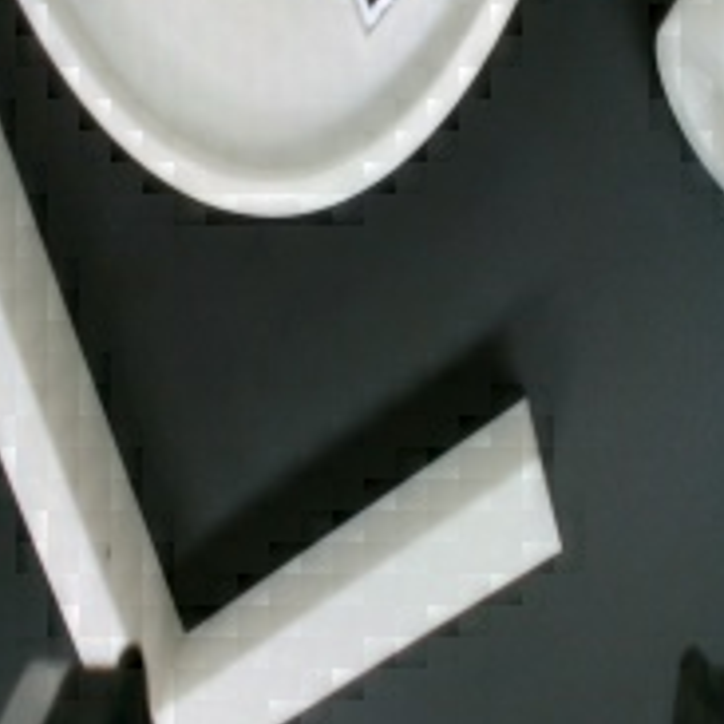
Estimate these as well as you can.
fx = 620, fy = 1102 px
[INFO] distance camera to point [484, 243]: 217 mm
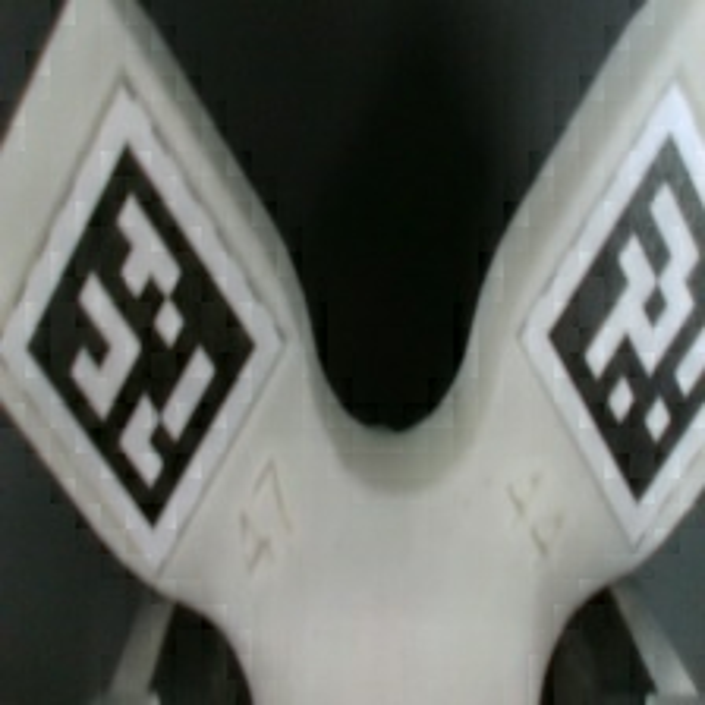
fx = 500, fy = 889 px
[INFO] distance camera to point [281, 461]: 65 mm
